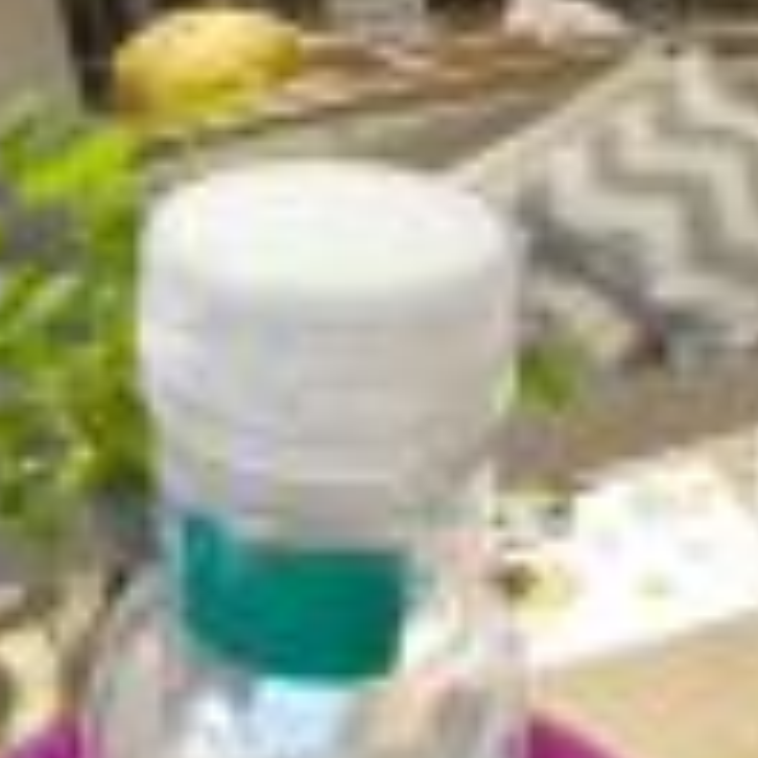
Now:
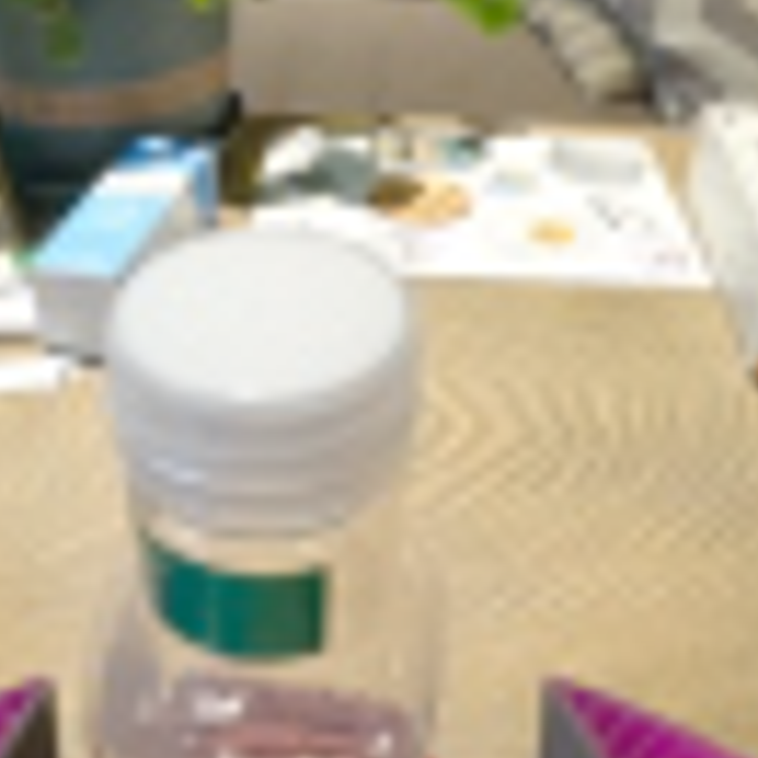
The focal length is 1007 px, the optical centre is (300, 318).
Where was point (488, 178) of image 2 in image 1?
[586, 543]
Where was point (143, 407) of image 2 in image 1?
moved
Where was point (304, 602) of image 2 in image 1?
moved
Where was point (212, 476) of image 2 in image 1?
moved
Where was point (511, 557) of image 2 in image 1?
out of view
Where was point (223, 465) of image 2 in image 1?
moved
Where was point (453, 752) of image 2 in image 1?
out of view
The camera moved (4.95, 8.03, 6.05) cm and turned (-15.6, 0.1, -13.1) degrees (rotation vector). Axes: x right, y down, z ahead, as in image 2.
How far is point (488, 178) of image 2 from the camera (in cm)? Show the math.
Same point in image 1: (586, 543)
Lens distortion: too large to triangulate
Depth by eye ≈ 50.4 cm
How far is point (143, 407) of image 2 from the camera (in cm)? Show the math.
Same point in image 1: it moved, so can't triangulate
Depth by eye ≈ 11.7 cm
